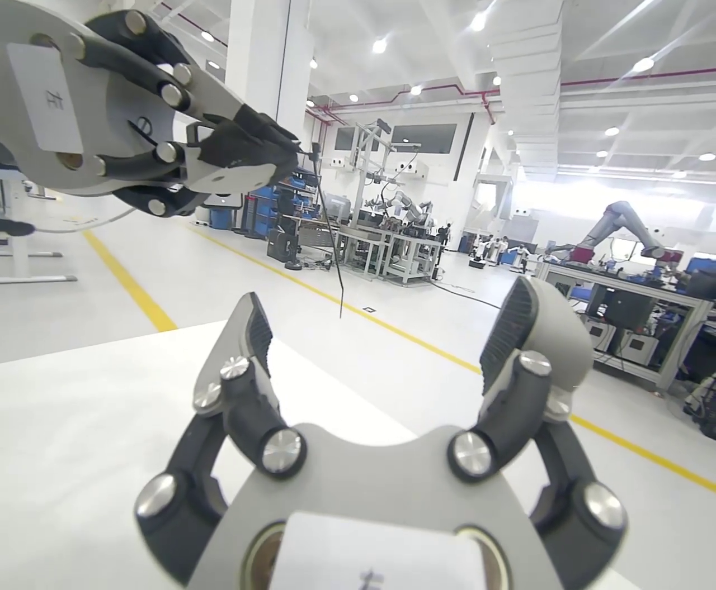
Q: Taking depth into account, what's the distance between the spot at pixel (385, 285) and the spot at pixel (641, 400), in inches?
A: 116.6 in
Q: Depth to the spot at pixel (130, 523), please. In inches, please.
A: 9.0 in
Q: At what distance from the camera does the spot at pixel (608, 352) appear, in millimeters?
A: 2491 mm
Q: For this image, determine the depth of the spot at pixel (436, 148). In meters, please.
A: 6.989 m
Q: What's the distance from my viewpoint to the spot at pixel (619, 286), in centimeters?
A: 246.6 cm
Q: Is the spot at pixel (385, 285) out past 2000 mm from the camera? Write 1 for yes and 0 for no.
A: 1
